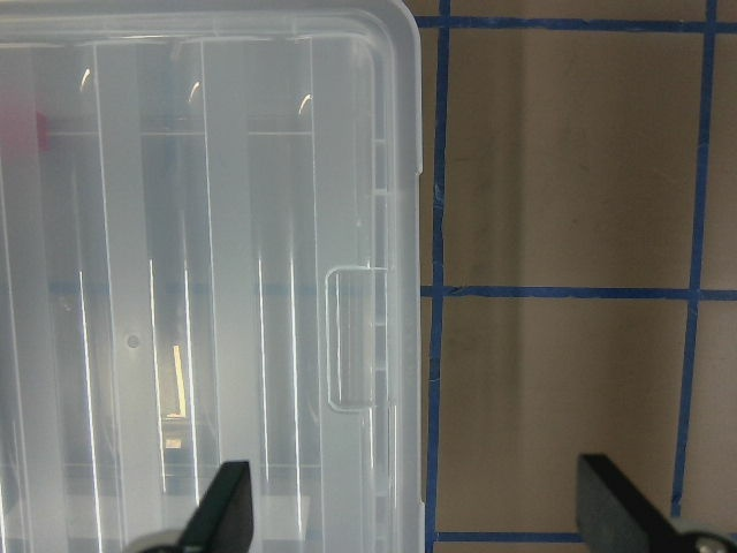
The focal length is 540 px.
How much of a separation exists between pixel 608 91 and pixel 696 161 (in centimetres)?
10.2

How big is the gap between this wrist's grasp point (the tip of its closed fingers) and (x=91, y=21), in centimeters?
32.0

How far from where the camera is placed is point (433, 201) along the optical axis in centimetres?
48.1

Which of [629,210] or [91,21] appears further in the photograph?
[629,210]

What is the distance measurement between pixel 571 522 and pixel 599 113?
1.252 feet

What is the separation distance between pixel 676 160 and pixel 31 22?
1.666 feet

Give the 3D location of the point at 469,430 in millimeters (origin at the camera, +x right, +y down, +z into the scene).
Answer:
(92, 144, 502)

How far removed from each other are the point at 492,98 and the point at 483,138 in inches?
1.41

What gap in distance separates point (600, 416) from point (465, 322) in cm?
15.6

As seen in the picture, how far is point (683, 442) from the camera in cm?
50.3

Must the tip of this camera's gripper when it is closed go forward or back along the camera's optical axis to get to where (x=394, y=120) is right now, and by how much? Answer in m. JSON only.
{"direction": "forward", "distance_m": 0.142}

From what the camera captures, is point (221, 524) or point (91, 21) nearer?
point (221, 524)

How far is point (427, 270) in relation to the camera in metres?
0.486

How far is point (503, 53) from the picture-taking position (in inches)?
18.46

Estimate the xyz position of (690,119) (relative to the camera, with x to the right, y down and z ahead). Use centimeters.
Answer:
(28.4, -14.0, 47.5)

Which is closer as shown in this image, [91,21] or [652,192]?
[91,21]

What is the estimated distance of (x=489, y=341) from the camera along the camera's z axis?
19.43 inches

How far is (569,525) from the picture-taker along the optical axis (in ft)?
1.677

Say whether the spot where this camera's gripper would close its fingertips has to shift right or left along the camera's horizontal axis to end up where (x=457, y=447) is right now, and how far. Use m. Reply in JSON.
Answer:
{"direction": "right", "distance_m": 0.070}

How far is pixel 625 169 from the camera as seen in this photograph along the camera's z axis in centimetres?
47.9

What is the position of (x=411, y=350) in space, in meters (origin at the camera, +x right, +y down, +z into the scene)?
(0.024, 0.044, 0.317)

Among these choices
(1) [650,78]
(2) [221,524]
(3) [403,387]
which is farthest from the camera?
(1) [650,78]

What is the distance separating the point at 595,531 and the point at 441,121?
0.396m

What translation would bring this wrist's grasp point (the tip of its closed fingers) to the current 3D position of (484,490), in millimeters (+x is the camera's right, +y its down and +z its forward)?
(96, 145, 347)

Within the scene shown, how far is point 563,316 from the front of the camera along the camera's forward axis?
0.492 m

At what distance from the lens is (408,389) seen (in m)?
0.320

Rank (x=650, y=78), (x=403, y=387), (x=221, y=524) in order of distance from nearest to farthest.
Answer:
(x=221, y=524) < (x=403, y=387) < (x=650, y=78)
